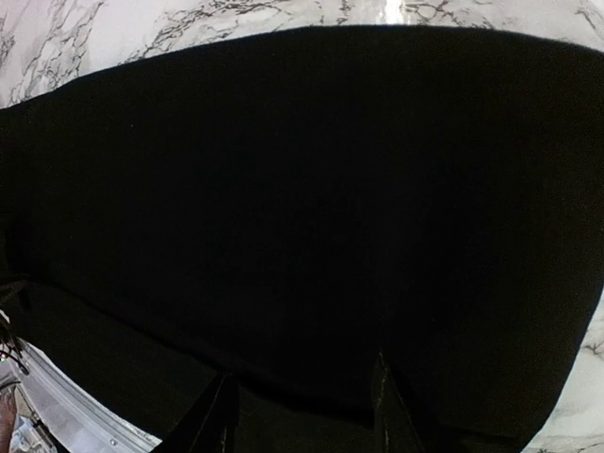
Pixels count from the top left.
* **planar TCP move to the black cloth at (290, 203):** 0.00 metres to the left and 0.05 metres up
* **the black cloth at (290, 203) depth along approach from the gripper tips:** 0.04 metres
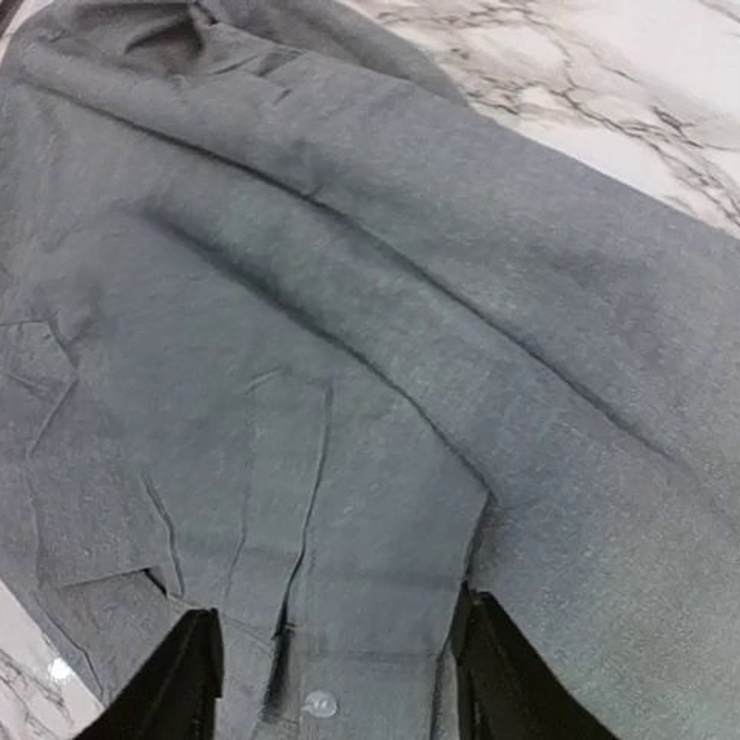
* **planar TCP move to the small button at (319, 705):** 0.00 metres to the left and 0.10 metres down
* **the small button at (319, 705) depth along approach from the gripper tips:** 0.04 metres
